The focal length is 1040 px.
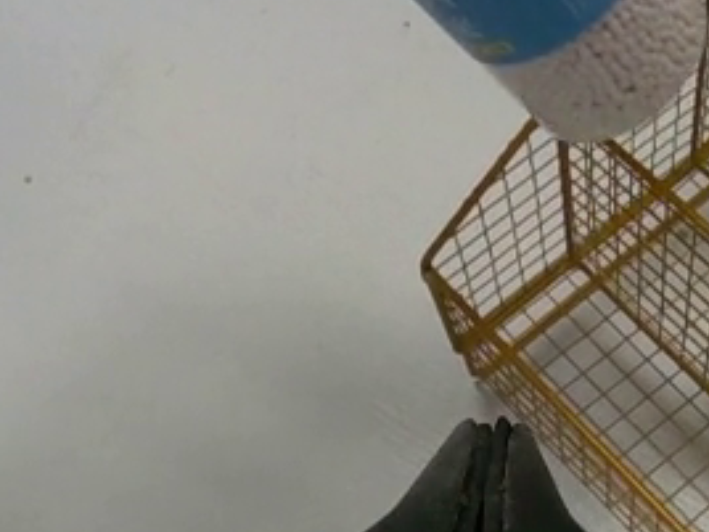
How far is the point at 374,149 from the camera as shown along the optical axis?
1.865 ft

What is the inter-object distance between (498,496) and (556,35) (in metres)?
0.155

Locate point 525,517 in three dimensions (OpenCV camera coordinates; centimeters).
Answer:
(1.7, 2.6, 10.4)

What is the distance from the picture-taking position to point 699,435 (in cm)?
44.5

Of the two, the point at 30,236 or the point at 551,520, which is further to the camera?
the point at 30,236

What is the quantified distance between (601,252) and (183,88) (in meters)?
0.266

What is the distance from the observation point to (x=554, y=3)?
0.235 m

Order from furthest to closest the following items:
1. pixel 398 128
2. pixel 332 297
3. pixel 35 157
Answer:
pixel 35 157
pixel 398 128
pixel 332 297

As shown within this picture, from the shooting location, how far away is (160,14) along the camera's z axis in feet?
2.149

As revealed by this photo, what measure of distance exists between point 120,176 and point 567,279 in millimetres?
258

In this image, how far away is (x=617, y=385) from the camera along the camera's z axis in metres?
0.468

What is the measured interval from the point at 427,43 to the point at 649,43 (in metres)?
0.357

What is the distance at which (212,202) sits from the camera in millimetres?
579

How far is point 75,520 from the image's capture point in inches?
20.06

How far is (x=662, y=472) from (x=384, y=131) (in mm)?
241

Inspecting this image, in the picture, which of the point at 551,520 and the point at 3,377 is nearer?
the point at 551,520

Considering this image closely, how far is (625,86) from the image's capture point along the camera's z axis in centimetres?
25.0

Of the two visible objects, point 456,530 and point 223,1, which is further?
point 223,1

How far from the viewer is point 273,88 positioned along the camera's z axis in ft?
1.990

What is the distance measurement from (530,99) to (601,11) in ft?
0.105

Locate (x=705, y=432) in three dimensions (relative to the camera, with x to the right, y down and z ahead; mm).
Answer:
(157, 75, 445)

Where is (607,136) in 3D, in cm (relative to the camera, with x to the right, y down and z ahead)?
(6.5, -3.3, 26.2)

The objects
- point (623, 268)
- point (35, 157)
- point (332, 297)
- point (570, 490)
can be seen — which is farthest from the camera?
point (35, 157)
